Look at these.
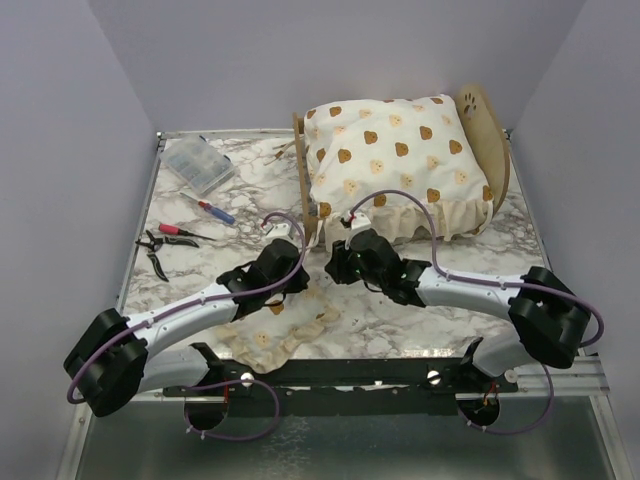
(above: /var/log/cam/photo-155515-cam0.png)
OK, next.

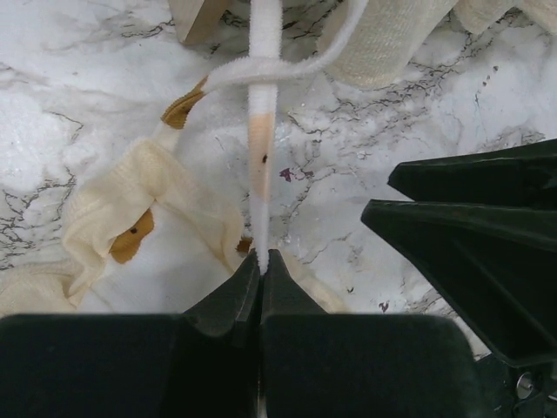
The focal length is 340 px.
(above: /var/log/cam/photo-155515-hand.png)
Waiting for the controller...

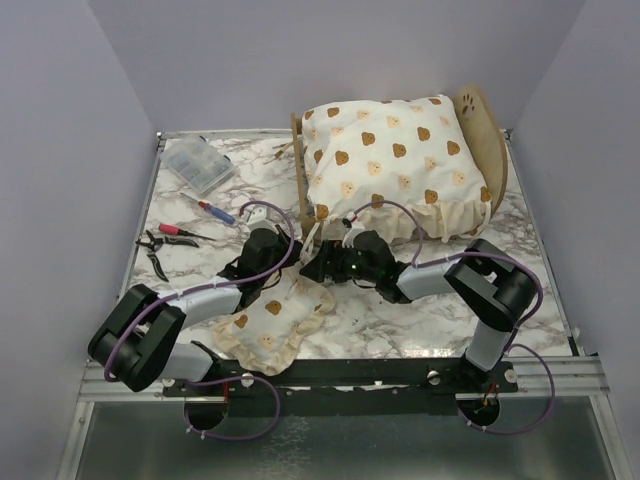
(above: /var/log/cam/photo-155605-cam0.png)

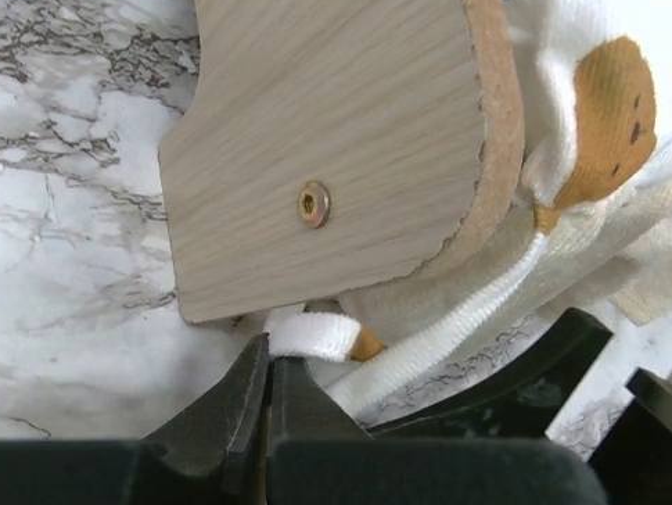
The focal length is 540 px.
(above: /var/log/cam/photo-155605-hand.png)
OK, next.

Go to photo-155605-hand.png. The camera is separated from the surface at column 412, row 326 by 6 in.
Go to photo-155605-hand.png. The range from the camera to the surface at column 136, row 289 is 8 in.
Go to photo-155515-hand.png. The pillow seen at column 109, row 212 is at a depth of 6 in.
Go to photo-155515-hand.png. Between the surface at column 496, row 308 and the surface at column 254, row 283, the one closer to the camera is the surface at column 254, row 283.
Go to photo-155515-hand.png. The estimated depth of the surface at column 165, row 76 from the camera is 7 in.
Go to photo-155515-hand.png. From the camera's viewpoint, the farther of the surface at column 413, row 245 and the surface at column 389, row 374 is the surface at column 413, row 245.
